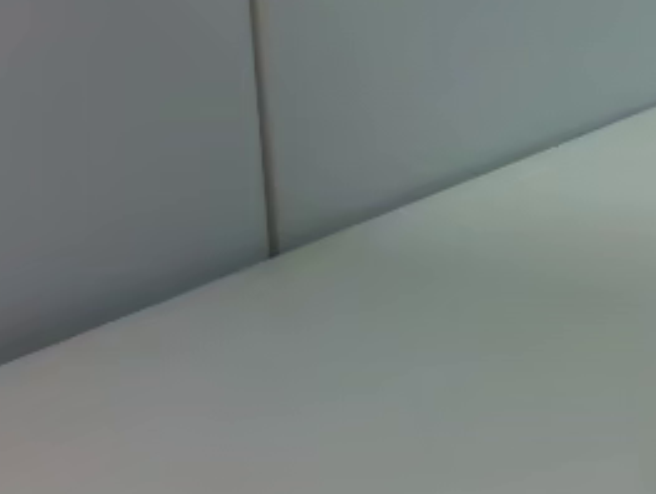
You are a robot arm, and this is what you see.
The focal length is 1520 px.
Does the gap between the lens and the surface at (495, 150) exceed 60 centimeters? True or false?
True

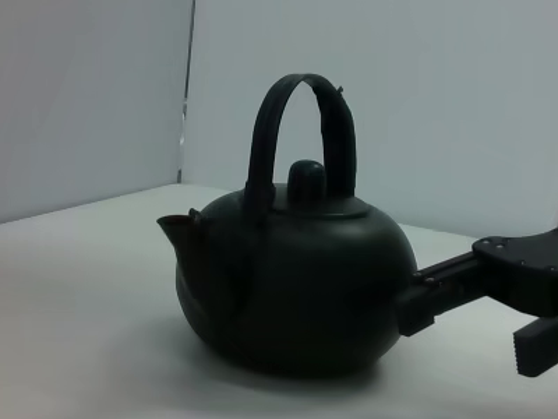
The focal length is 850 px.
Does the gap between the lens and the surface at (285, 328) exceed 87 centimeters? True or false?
False

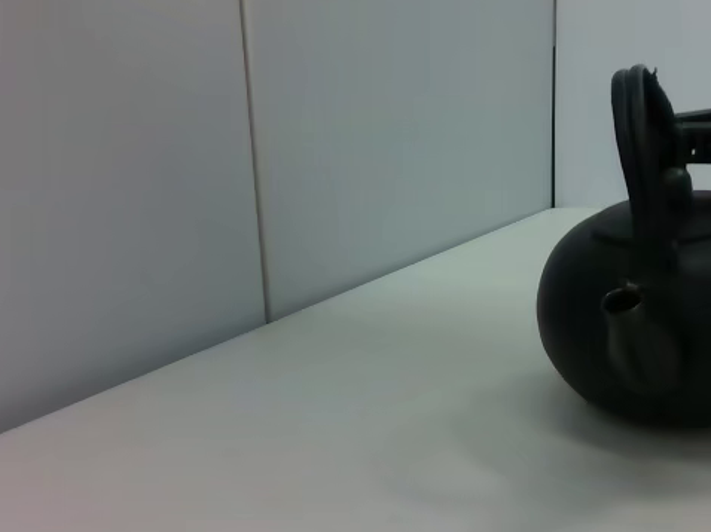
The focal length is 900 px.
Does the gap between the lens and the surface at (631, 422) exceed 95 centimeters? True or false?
False

